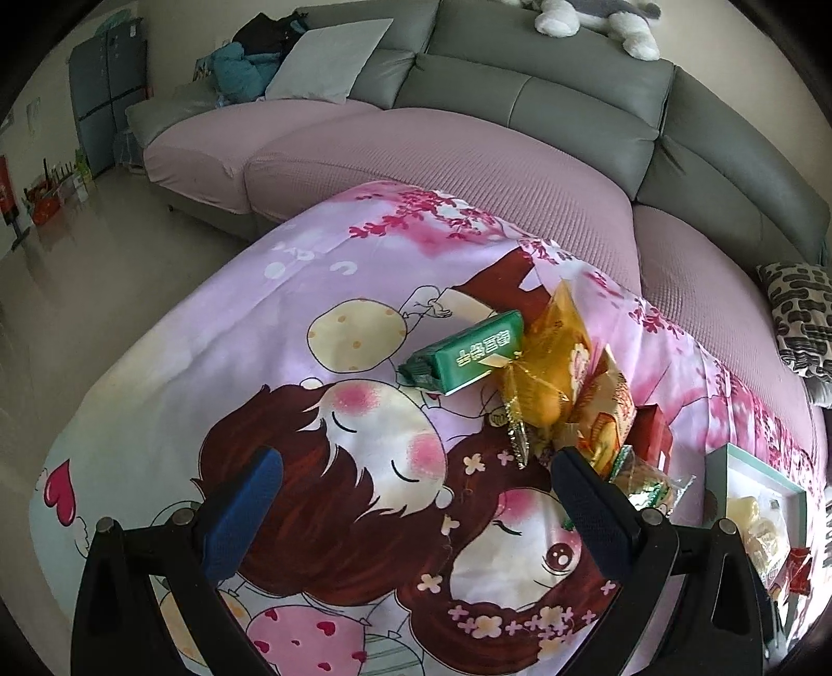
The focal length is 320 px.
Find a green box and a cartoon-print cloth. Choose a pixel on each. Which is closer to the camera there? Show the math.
Green box: at (468, 354), depth: about 17.1 cm
Cartoon-print cloth: at (291, 311), depth: about 22.2 cm
Depths: 17.1 < 22.2
Answer: green box
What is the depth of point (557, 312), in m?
0.190
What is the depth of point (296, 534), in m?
0.144
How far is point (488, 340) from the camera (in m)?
0.177
